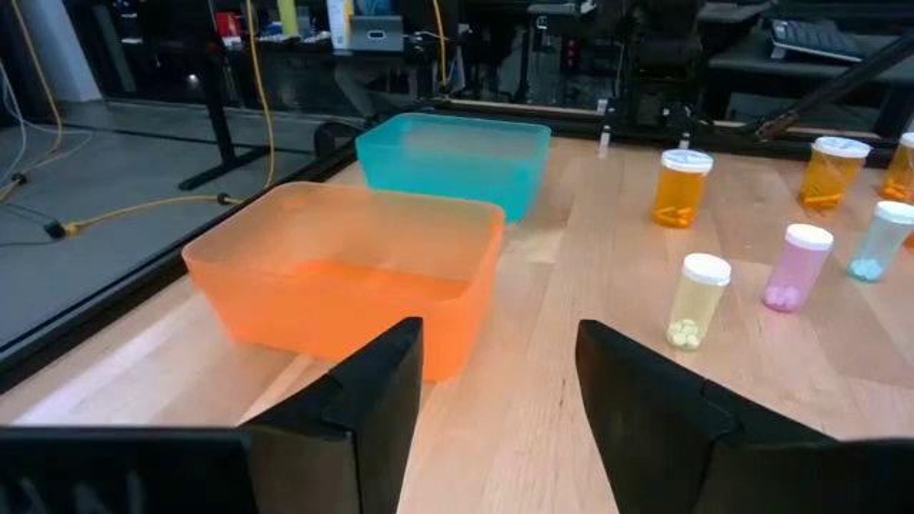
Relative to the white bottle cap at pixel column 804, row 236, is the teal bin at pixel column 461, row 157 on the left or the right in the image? left
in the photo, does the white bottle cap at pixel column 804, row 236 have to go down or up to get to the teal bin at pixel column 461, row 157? up
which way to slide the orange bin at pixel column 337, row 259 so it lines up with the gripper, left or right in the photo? right
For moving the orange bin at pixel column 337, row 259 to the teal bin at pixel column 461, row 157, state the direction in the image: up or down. up
